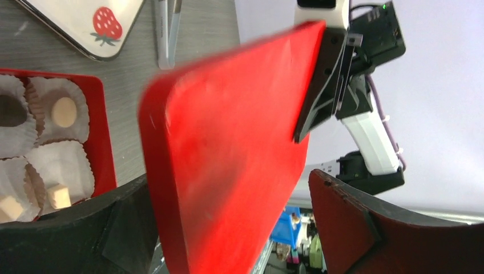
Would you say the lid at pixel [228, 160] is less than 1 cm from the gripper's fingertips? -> no
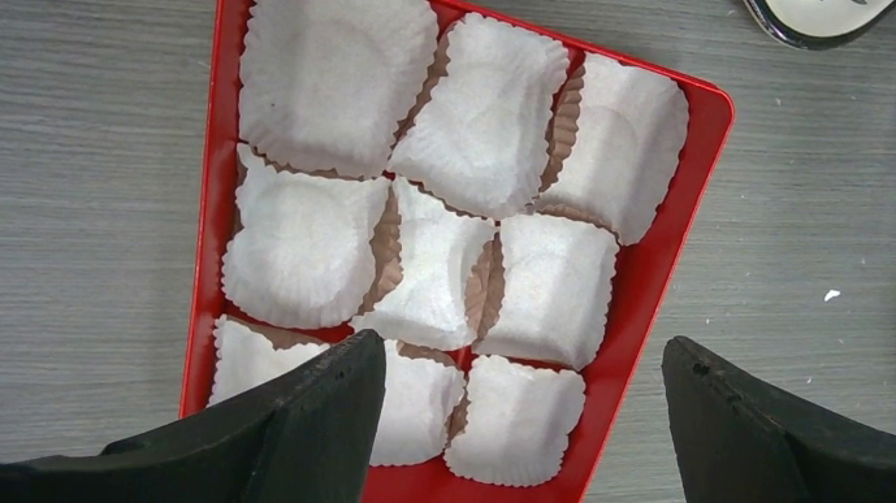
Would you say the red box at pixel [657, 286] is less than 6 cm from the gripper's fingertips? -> no
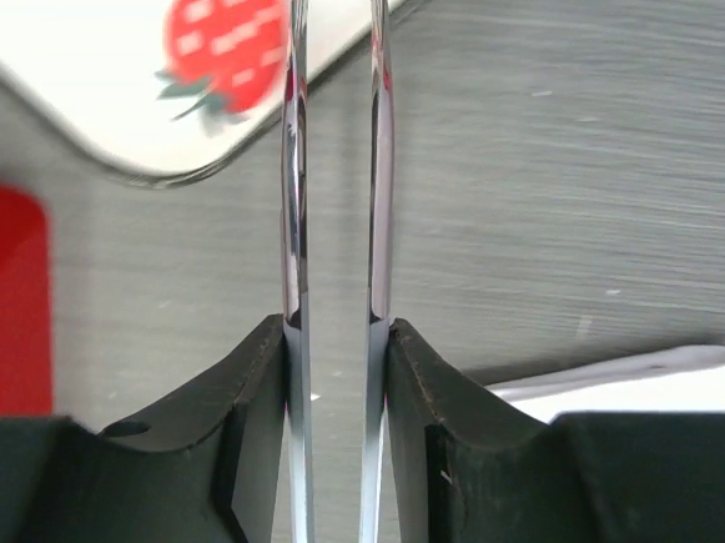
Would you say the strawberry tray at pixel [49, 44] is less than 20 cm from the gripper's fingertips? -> yes
